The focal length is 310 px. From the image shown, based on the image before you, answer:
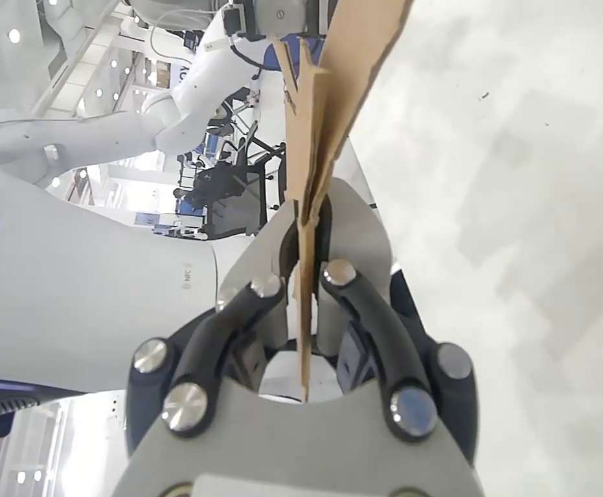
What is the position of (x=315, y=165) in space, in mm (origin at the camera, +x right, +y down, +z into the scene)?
(5, -24, 89)

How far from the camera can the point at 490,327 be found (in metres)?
0.300

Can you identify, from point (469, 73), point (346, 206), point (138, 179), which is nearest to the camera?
point (346, 206)

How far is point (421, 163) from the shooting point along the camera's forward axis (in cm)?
37.9

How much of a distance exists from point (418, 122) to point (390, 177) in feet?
0.270

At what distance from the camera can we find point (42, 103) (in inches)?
164.63

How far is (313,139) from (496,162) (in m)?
0.283

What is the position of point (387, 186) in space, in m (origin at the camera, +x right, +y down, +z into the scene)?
(0.128, -0.089, 0.438)

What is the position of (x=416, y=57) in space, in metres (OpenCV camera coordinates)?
(0.160, -0.257, 0.386)

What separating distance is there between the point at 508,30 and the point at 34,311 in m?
0.560

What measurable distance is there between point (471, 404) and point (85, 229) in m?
0.446

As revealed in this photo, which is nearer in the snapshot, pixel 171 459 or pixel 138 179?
pixel 171 459

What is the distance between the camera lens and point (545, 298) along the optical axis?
0.842 feet

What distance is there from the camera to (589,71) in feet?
0.709

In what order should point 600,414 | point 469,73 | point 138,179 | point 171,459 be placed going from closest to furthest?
point 171,459
point 600,414
point 469,73
point 138,179

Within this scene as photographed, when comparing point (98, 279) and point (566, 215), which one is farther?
point (98, 279)

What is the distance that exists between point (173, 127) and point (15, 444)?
15.495 feet

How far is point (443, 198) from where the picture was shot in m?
0.348

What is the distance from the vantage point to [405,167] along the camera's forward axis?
1.326 ft

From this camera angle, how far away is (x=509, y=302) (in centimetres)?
28.4

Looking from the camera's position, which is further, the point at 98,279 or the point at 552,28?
the point at 98,279

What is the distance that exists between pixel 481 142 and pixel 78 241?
0.475m

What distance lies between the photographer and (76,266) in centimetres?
35.4
